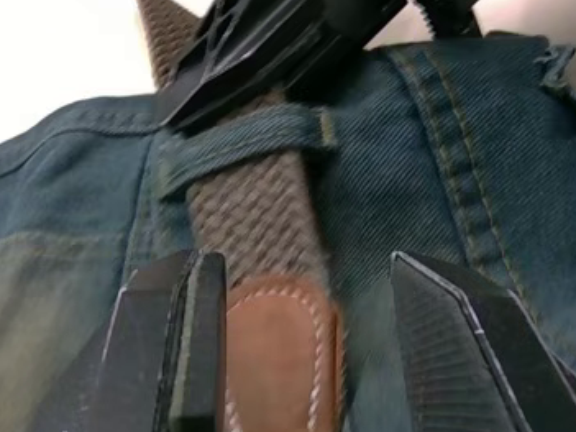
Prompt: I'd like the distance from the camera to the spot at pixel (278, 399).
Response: about 146mm

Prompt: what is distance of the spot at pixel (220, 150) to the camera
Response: about 180mm

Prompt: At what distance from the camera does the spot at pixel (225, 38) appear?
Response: about 185mm

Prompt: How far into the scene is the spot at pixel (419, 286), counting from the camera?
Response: about 90mm

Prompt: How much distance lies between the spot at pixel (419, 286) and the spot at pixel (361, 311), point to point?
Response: about 75mm

